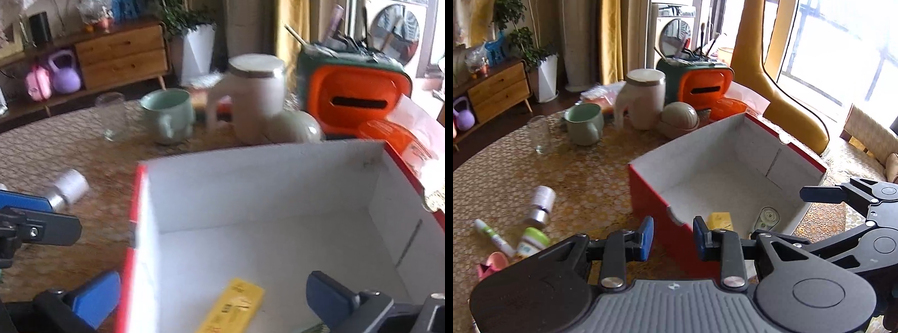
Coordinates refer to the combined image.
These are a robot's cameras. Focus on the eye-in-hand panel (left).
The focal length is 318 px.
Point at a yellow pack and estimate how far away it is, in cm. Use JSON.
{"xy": [230, 316], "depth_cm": 25.9}
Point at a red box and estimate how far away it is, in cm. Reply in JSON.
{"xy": [348, 182], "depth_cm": 35.0}
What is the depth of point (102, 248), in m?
0.370
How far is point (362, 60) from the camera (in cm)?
41.6
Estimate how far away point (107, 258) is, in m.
0.359
